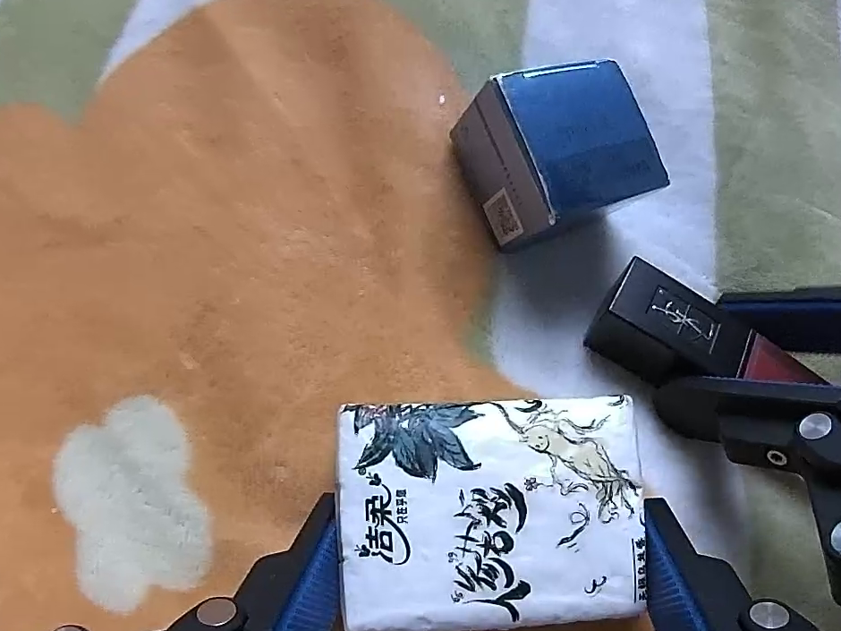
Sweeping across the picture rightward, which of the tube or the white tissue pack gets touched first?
The white tissue pack
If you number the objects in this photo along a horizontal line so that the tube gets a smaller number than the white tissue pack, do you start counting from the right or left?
Right
